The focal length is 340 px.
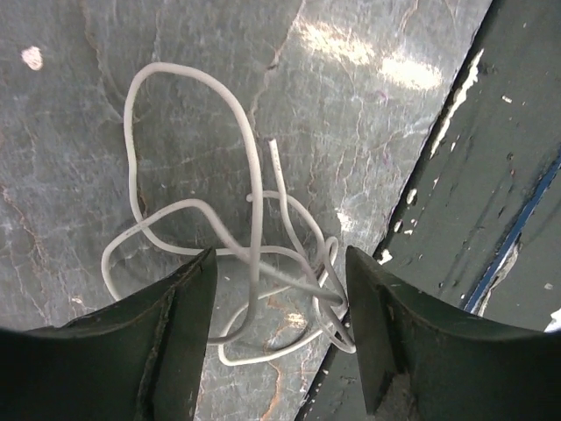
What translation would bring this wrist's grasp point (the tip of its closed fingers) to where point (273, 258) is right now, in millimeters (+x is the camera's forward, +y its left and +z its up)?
(7, 4, -2)

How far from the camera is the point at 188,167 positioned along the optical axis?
0.14 metres

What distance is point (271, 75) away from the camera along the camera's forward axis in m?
0.13

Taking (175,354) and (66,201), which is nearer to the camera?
(175,354)

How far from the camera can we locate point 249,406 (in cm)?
18.9

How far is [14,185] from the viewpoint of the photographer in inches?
5.11

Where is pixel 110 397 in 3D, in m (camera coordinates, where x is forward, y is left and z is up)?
(0.061, 0.032, -0.034)

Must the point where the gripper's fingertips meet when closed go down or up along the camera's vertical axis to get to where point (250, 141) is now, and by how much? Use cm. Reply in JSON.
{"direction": "up", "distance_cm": 4.7}

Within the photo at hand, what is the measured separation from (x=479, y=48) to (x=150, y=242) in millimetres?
155

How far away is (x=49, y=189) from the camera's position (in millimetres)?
132

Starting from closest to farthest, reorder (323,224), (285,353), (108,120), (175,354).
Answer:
(175,354), (108,120), (323,224), (285,353)

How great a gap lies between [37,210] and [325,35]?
0.427 feet

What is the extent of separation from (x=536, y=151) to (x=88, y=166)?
7.45 inches

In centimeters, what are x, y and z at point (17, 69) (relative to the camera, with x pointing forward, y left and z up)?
(11.6, 9.2, 4.8)

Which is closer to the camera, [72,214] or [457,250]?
[72,214]

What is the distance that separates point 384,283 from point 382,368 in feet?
0.08

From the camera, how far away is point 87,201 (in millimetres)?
136

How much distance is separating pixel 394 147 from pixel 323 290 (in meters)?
0.07

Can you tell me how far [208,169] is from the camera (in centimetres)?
13.7

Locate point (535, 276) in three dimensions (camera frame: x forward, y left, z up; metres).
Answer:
(0.177, -0.130, -0.034)

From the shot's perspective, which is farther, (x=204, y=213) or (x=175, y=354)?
(x=204, y=213)

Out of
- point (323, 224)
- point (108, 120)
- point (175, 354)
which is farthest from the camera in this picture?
point (323, 224)

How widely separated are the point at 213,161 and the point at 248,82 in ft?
0.11

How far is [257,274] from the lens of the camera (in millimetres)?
158

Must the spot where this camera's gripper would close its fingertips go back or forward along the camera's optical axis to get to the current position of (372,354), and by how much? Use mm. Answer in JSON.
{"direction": "back", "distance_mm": 48}

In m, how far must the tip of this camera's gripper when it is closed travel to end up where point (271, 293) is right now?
0.02

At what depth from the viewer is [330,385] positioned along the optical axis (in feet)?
0.62
